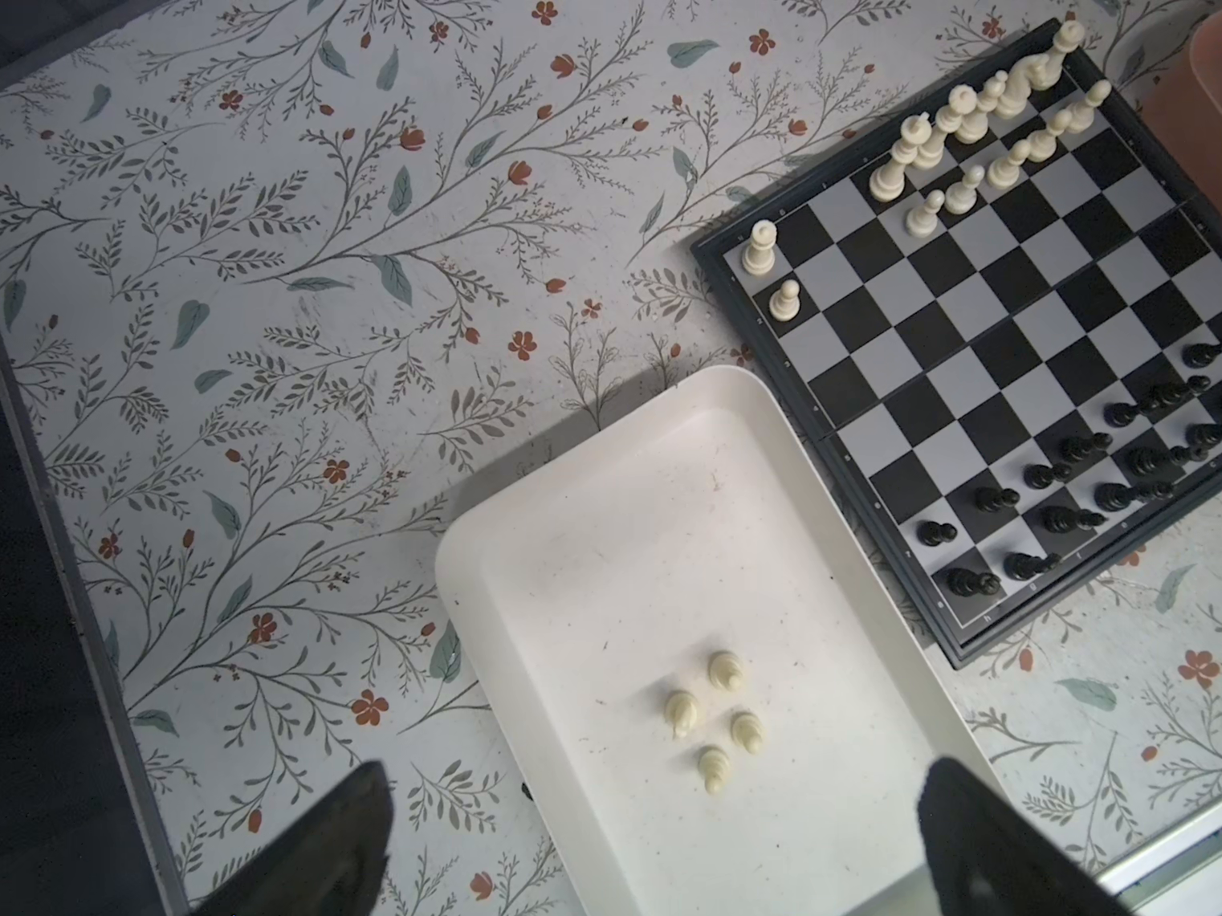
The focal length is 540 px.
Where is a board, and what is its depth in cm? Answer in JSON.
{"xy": [962, 343], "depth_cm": 28.7}
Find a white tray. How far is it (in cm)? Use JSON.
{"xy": [673, 547], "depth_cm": 29.6}
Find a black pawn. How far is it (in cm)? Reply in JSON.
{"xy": [935, 533], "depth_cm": 27.1}
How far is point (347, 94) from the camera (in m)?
0.351
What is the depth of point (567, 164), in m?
0.336
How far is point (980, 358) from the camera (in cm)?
28.5
